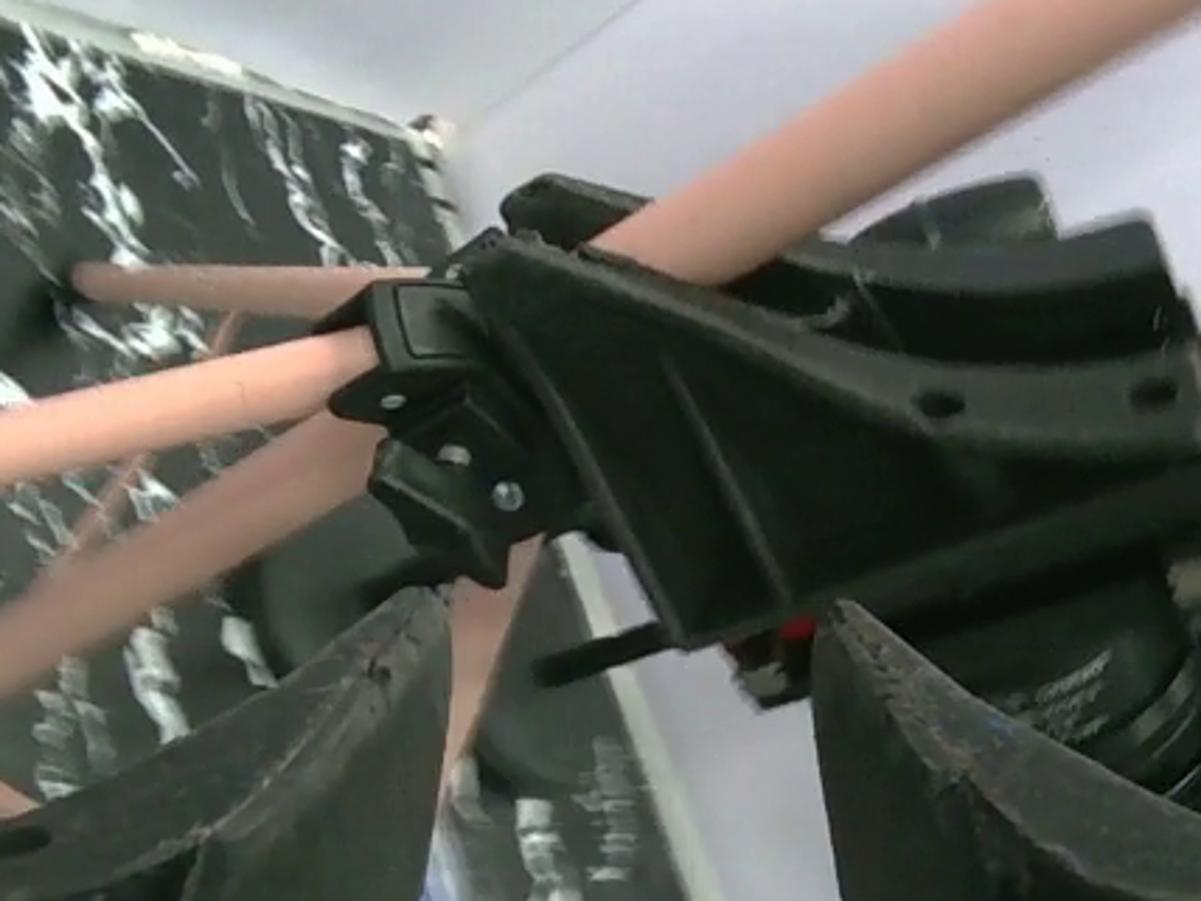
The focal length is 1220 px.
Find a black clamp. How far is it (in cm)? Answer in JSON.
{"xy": [472, 481], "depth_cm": 21.7}
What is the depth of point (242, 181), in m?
0.60
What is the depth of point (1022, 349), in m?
0.22
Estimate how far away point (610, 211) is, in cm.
21.7
